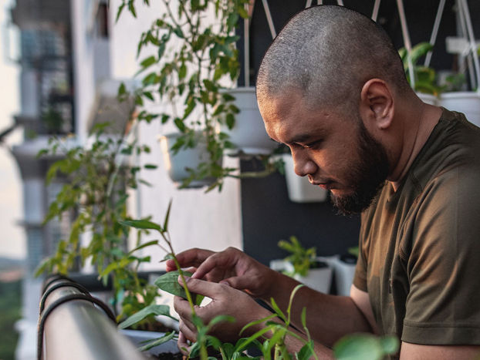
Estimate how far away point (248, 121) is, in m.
1.276
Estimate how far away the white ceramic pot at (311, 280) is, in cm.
145.6
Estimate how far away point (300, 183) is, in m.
1.470
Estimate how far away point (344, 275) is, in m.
1.514
